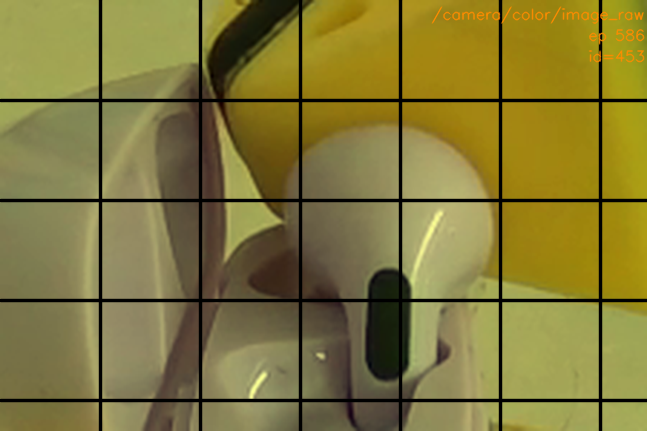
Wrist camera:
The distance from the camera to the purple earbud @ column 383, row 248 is 8.0 centimeters.
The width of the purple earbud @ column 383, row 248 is 1.3 centimeters.
